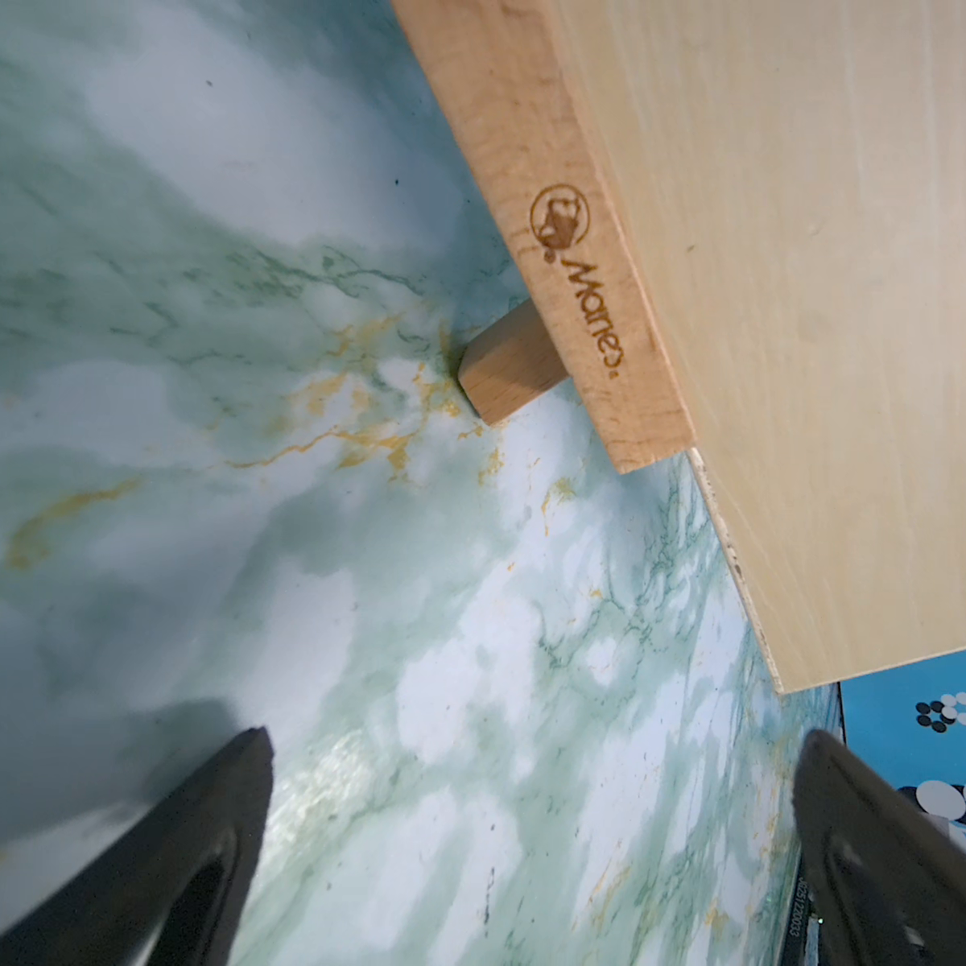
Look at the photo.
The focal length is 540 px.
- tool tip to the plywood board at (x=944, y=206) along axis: 2 in
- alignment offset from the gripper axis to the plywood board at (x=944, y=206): 3 in to the right, 3 in up
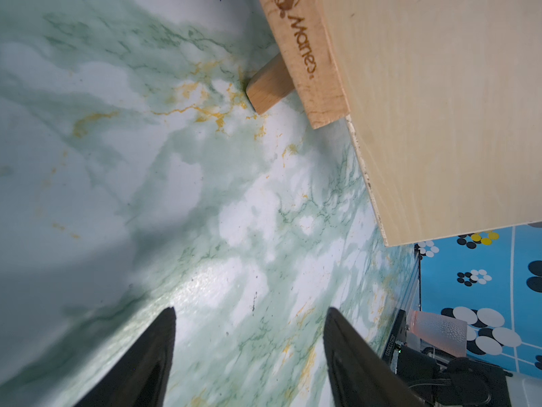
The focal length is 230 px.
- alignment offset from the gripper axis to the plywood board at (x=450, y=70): 4 in to the right, 3 in up
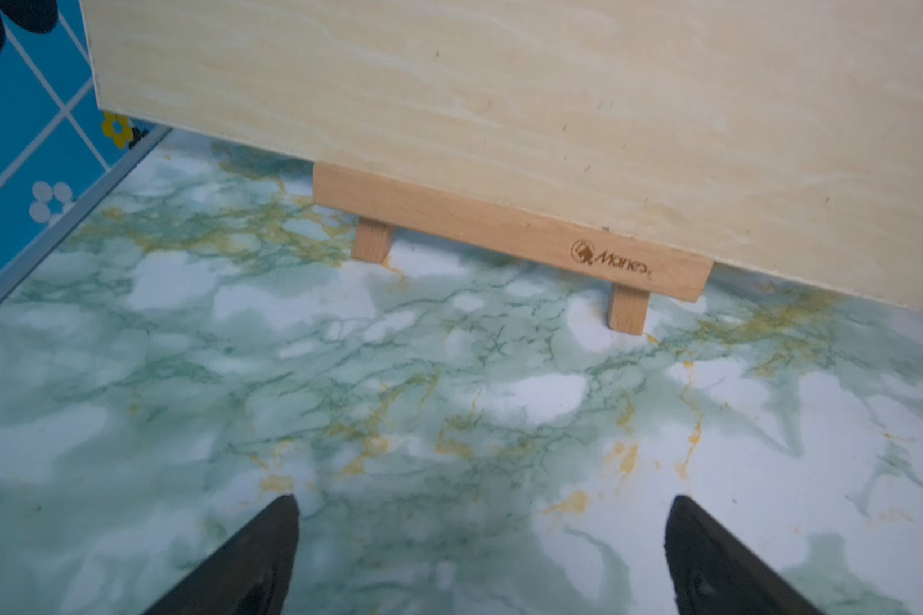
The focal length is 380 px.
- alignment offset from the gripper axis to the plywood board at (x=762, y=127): 4 in to the right, 3 in up
